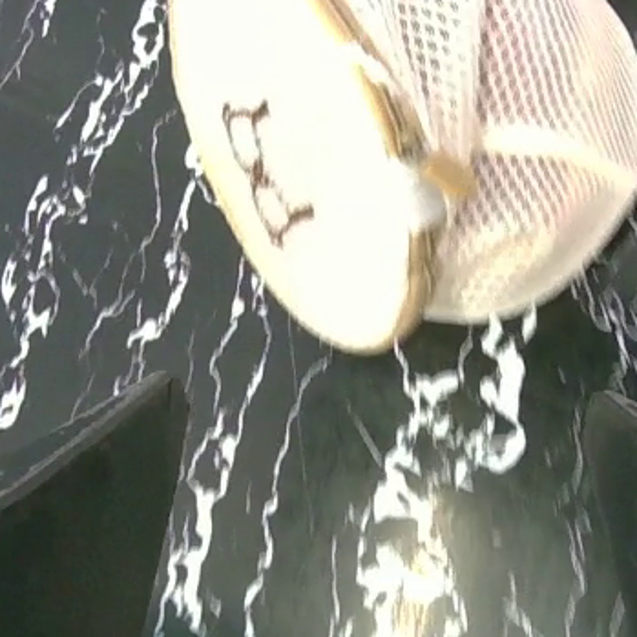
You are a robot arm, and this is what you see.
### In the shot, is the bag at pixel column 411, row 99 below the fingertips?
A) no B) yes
A) no

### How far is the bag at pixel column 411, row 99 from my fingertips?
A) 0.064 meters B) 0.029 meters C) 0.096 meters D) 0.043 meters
C) 0.096 meters

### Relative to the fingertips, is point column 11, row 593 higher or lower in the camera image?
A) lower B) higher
A) lower

